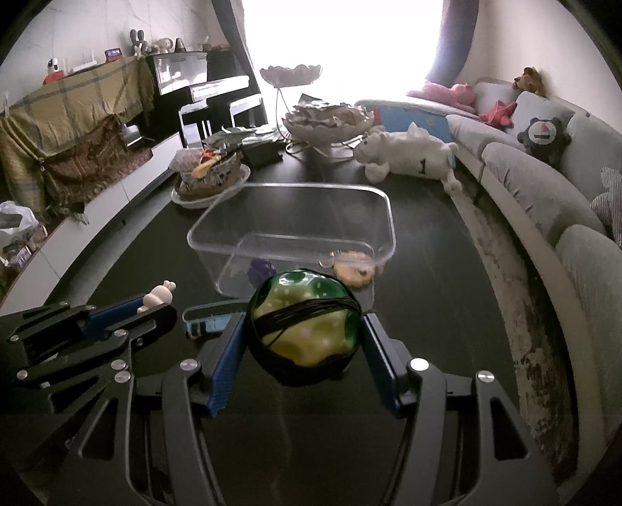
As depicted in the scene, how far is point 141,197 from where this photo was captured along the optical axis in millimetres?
1262

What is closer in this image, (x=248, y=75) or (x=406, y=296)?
(x=406, y=296)

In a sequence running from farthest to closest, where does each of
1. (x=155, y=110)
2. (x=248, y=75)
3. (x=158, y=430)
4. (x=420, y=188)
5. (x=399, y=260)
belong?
1. (x=248, y=75)
2. (x=155, y=110)
3. (x=420, y=188)
4. (x=399, y=260)
5. (x=158, y=430)

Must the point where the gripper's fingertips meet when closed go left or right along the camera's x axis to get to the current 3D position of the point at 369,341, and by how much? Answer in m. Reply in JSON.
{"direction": "right", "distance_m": 0.028}

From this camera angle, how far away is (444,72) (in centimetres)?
165.6

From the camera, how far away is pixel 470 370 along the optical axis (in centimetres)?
20.1

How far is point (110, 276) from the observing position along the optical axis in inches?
14.03

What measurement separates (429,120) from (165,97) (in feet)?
5.77

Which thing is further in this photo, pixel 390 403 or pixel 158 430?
pixel 158 430

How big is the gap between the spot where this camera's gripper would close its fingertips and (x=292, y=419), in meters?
0.14

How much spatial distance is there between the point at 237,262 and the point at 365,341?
0.20m

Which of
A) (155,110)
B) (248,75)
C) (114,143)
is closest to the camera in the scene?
(114,143)

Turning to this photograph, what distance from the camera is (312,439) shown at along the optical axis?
0.579 ft

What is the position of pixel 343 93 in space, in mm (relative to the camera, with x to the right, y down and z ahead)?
(436, -1793, 2212)

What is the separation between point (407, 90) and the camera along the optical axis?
5.819 ft

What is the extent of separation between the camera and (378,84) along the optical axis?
2.04m

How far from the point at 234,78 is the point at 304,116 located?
1847mm

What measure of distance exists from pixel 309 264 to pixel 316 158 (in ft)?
1.67

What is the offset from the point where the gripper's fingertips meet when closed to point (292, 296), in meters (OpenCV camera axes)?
(-0.006, -0.017, -0.024)

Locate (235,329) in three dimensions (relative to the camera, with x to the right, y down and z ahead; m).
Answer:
(-0.032, 0.035, 0.102)

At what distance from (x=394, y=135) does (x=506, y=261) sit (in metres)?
0.81

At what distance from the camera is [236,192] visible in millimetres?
347

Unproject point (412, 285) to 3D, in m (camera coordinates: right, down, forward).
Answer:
(0.148, 0.043, 0.301)

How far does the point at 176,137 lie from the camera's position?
4.765 ft

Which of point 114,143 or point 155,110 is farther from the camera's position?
point 155,110

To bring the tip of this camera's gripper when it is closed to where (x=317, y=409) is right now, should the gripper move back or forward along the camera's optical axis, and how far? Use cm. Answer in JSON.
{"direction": "forward", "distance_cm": 7.0}

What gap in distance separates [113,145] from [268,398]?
5.792 feet
